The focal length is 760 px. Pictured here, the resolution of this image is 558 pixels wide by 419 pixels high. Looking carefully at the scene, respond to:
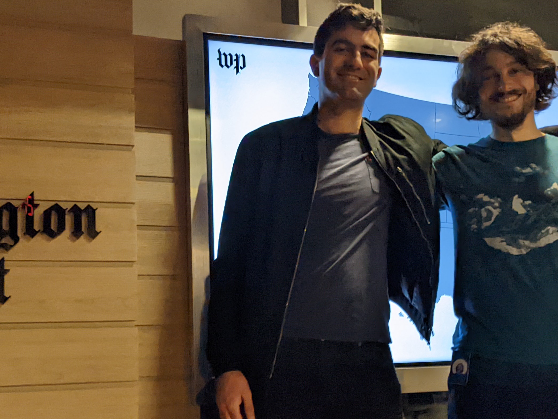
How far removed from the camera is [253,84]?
2165 millimetres

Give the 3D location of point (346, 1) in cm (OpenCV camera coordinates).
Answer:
(23, -71, 261)

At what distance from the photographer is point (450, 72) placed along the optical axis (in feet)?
7.82

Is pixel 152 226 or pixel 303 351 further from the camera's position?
pixel 152 226

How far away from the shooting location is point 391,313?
208 centimetres

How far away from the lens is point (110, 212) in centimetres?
185

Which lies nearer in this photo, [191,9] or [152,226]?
[152,226]

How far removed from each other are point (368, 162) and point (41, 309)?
0.83 meters

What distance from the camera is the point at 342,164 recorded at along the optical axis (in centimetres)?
168

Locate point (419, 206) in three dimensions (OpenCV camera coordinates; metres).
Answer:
(0.31, -0.01, 1.67)

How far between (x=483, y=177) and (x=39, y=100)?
1066 millimetres

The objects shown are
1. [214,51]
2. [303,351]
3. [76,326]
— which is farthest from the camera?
[214,51]

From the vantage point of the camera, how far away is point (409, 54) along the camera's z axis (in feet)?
7.67

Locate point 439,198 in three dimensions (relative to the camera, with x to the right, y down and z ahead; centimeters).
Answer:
(39, -2, 181)

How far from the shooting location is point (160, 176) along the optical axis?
6.68 feet

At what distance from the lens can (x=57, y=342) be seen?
1769 millimetres

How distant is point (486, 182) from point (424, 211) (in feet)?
0.61

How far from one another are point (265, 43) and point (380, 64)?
53cm

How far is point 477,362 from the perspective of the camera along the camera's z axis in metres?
1.66

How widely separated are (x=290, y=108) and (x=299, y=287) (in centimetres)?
77

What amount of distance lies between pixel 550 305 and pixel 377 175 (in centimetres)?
48

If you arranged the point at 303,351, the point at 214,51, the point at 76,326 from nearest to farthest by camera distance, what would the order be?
the point at 303,351
the point at 76,326
the point at 214,51

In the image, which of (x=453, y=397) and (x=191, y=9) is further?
(x=191, y=9)
